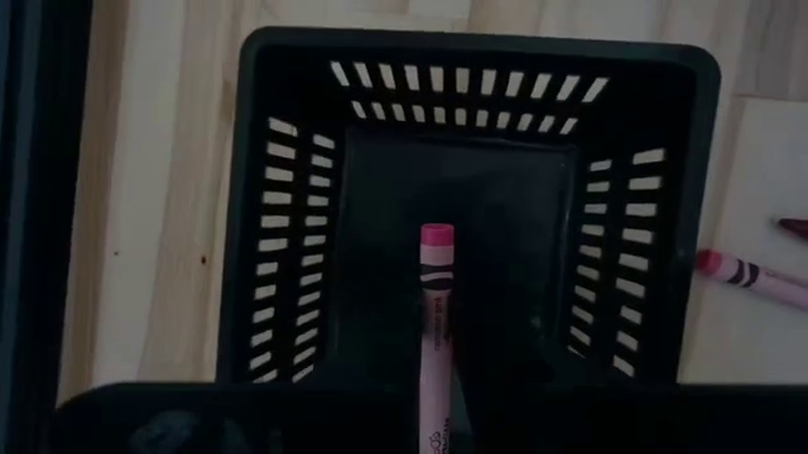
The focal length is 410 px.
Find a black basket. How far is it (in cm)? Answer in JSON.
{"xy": [528, 139], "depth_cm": 14.2}
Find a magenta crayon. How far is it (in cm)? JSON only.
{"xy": [725, 269], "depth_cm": 13.6}
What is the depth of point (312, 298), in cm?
14.6
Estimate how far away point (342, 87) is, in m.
0.12
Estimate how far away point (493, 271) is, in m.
0.15
